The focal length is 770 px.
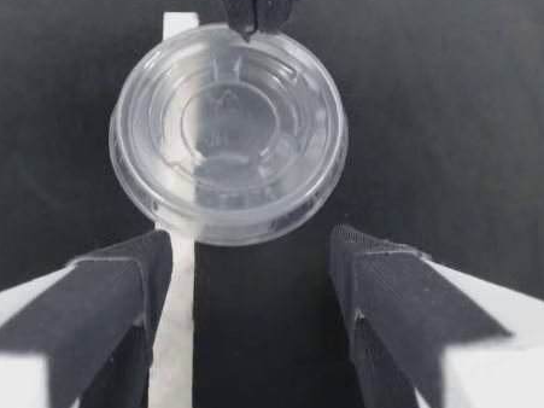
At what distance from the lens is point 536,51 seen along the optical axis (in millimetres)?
198

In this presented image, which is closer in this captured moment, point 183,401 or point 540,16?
point 183,401

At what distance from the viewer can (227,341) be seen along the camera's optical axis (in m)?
0.165

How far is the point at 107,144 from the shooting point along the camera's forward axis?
0.181 m

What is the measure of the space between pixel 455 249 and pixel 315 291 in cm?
3.4

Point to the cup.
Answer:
[229, 132]

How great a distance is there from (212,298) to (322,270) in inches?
0.99

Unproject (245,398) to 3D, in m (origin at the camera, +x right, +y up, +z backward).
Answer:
(-0.006, -0.041, -0.161)

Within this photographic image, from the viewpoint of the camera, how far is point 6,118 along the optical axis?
0.599 feet

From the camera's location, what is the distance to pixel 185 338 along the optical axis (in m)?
0.165

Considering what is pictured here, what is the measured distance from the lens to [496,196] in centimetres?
18.2

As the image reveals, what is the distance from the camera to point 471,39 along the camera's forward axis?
0.198m

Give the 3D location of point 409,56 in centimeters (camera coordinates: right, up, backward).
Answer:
(3.5, 3.7, -19.5)

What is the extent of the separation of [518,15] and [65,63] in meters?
0.116

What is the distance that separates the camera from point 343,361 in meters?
0.165
